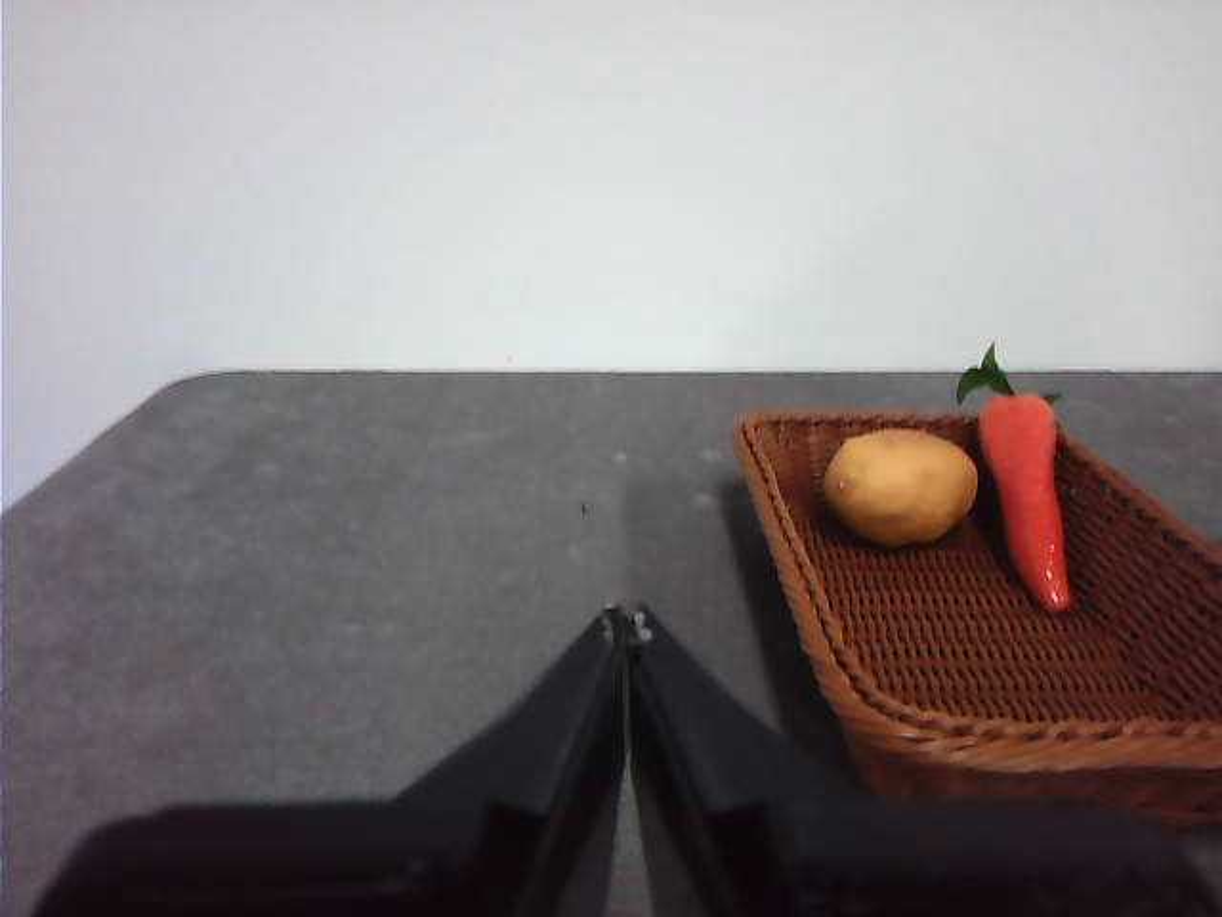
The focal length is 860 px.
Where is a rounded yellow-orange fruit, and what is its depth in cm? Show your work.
Position in the image: (902, 486)
Edge pixels: (823, 487), (976, 487)
Size in the image = 976 - 823 = 153 px
Actual size ≈ 7.9 cm
Depth = focal length × actual size / size in the image = 860 × 7.9 / 153 = 44.4 cm
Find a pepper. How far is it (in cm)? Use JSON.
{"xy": [1016, 425], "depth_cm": 47.9}
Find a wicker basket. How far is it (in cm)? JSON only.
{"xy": [965, 692], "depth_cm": 36.0}
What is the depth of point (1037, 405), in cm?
48.7
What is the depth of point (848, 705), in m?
0.276
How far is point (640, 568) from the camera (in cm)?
46.8
